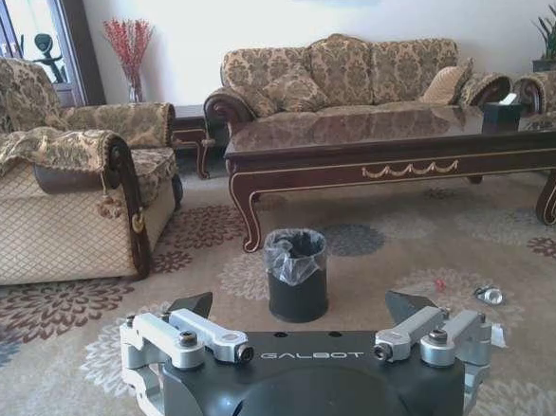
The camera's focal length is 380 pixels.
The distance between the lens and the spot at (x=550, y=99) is 2.45 m.
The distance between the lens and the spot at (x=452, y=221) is 2.02 m.
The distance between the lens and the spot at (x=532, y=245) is 1.72 m.
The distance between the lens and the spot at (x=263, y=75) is 3.20 m.
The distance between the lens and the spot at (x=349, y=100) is 3.29 m.
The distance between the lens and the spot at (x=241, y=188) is 1.73 m.
